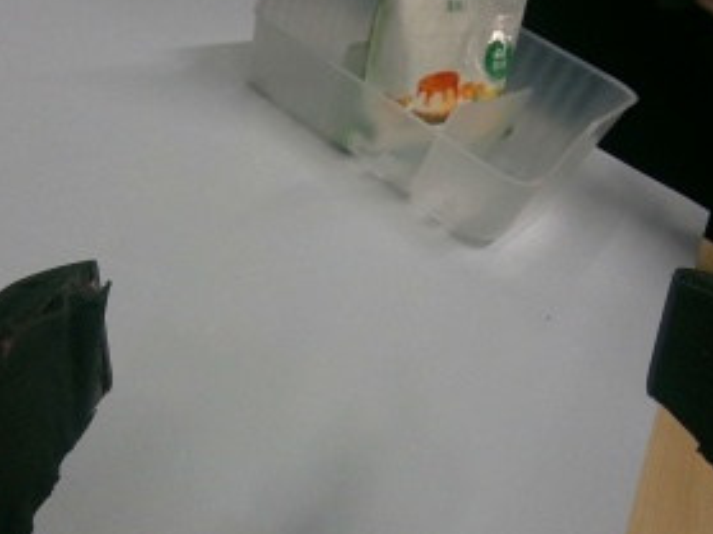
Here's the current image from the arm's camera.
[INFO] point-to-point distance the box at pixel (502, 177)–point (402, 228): 62 mm
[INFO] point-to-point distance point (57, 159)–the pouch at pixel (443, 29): 235 mm
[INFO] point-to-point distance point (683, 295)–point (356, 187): 269 mm
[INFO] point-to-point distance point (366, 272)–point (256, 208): 67 mm
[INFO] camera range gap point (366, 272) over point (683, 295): 203 mm
